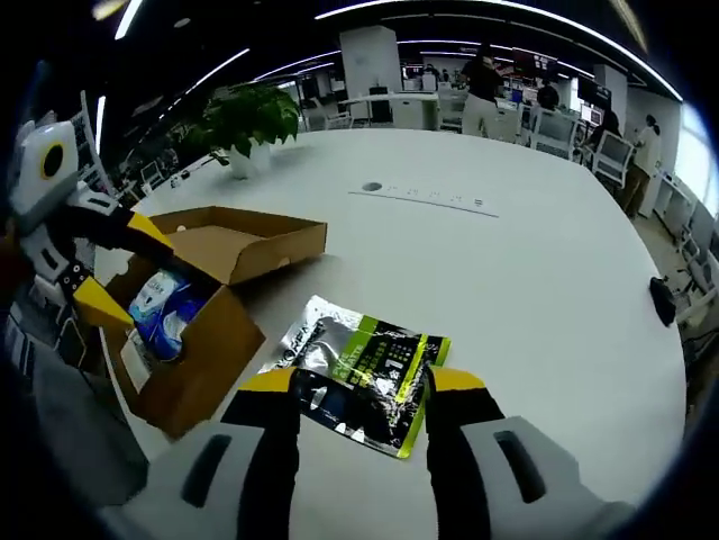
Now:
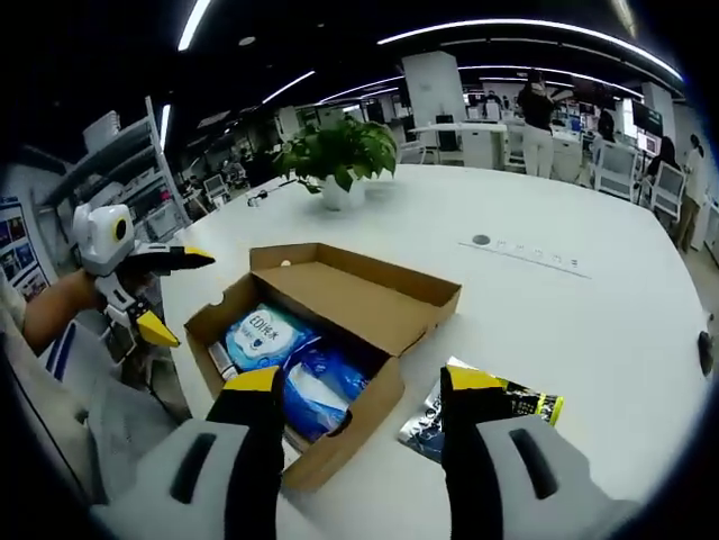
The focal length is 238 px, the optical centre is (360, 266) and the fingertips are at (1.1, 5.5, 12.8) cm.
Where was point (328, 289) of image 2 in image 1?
[206, 243]
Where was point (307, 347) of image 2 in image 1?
[180, 295]
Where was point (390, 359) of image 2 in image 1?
[221, 287]
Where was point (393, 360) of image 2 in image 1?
[224, 289]
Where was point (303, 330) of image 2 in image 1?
[180, 281]
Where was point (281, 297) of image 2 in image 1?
[167, 255]
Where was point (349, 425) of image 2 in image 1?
[188, 355]
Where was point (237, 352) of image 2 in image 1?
[135, 312]
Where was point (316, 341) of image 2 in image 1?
[186, 288]
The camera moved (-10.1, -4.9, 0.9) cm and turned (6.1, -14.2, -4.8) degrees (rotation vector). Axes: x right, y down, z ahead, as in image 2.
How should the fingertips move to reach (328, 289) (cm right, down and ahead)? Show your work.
In image 1: (206, 243)
Lens distortion: too large to triangulate
Depth: about 33.8 cm
Right of the camera: about -4.7 cm
Down from the camera: about 3.4 cm
From the fingertips = (right, down, depth) - fingertips = (-4.7, 3.4, 33.8) - (1.1, 5.5, 12.8) = (-5.8, -2.1, 21.0) cm
Would the fingertips close on that exact spot? no
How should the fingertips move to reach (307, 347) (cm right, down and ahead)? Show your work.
In image 1: (180, 295)
Lens distortion: too large to triangulate
Depth: about 26.5 cm
Right of the camera: about -6.4 cm
Down from the camera: about 9.7 cm
From the fingertips = (right, down, depth) - fingertips = (-6.4, 9.7, 26.5) - (1.1, 5.5, 12.8) = (-7.5, 4.2, 13.7) cm
Would the fingertips close on that exact spot? no
